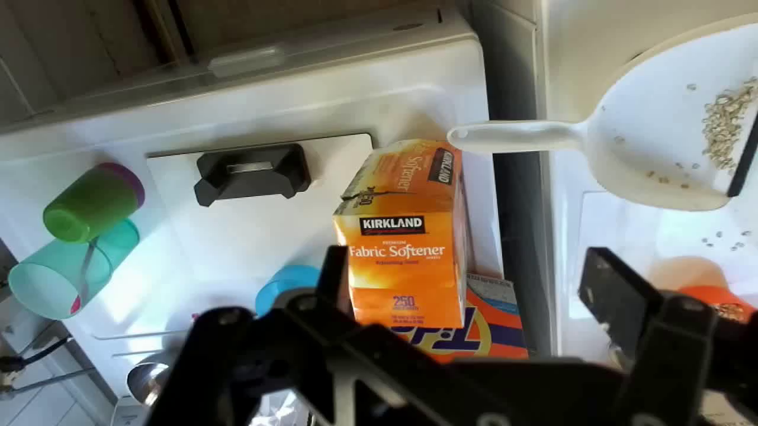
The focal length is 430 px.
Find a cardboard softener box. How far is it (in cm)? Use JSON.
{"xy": [402, 238], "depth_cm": 37.4}
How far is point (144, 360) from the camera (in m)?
0.712
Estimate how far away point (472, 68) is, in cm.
46.8
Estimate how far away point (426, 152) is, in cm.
46.3
